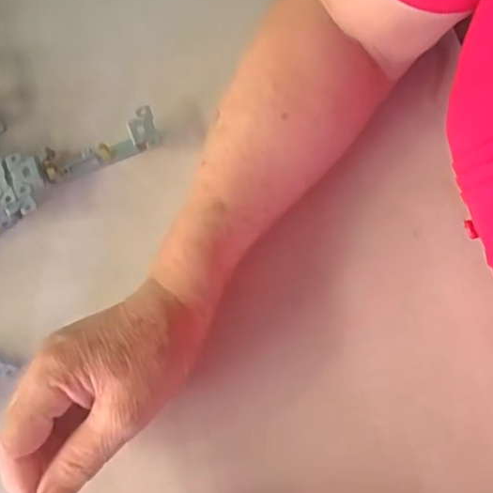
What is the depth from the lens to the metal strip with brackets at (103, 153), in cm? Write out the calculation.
Opposite edges: (41, 175), (156, 124)
Physical size parallel to the image plane ≈ 9.1 cm
Apparent size = √((156 - 41)² + (175 - 124)²) = 126 px
Focal length ≈ 560 px
Distance from the camera = focal length · physical size / apparent size = 560 · 9.1 / 126 = 40.4 cm
